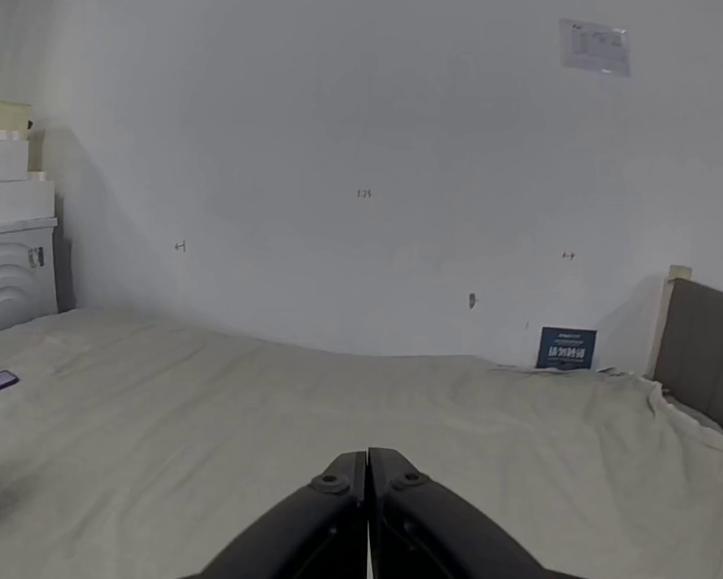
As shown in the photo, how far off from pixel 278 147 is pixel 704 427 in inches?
52.95

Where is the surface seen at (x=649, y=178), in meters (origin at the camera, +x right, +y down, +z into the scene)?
(0.856, -0.329, 0.968)

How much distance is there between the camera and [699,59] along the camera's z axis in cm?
83.9

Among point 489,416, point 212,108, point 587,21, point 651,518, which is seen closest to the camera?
point 651,518

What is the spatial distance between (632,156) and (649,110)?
0.531 feet

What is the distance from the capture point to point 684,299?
0.85m

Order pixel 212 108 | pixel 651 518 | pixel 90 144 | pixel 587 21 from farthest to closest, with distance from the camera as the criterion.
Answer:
pixel 90 144
pixel 212 108
pixel 587 21
pixel 651 518

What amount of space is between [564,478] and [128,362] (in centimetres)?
102.3

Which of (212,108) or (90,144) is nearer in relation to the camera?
(212,108)

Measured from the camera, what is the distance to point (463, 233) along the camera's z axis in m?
1.12

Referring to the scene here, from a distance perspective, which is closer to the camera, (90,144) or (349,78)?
(349,78)

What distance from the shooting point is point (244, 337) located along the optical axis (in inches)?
48.82

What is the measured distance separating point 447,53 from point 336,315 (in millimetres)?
860

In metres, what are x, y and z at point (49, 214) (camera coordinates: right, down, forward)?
(-1.290, -0.298, 1.324)

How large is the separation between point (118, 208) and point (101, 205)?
10.4 cm

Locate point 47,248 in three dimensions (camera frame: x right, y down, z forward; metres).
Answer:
(-1.248, -0.152, 1.277)

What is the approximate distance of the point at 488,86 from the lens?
102.1cm

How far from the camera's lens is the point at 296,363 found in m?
1.06

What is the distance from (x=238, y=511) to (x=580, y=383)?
2.882ft

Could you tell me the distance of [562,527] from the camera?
1.516 feet

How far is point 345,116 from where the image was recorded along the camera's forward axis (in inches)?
44.14

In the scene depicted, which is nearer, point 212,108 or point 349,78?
point 349,78

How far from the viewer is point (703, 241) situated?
37.64 inches
